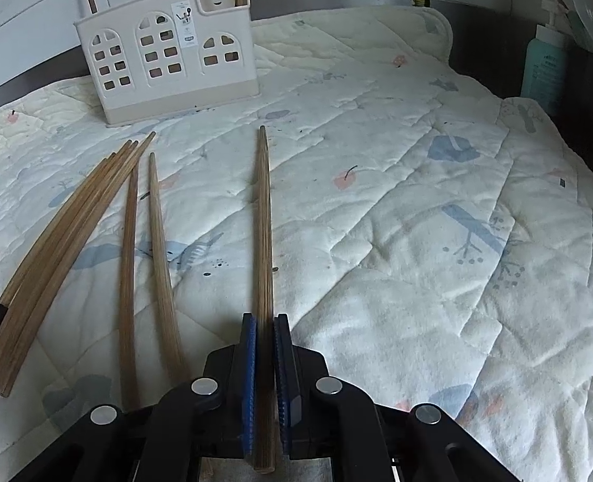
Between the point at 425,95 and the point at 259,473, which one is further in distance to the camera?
the point at 425,95

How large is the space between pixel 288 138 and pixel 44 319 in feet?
0.697

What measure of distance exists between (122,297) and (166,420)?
0.097m

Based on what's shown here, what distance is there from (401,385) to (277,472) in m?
0.053

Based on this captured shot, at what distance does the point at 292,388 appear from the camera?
0.262 ft

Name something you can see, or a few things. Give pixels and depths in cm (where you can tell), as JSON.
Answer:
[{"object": "holder", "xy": [167, 54], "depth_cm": 27.6}, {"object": "single chopstick", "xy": [263, 222], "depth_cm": 16.7}, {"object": "teal pump bottle", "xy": [543, 64]}]

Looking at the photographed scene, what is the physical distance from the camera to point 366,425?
0.065 m

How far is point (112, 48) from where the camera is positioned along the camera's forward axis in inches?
10.24

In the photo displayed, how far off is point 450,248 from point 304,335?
0.280ft

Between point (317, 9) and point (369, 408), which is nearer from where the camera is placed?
point (369, 408)

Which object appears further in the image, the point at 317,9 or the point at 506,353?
the point at 317,9

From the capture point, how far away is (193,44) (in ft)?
0.901

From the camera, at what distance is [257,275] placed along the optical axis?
0.480 feet

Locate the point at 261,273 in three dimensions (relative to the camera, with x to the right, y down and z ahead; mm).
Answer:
(-15, 14, 143)

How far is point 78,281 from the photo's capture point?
0.150 meters

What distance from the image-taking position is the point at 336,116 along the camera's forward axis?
0.897 feet

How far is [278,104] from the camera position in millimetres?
307

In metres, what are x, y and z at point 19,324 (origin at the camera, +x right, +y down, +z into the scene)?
(-0.145, 0.045, 0.120)
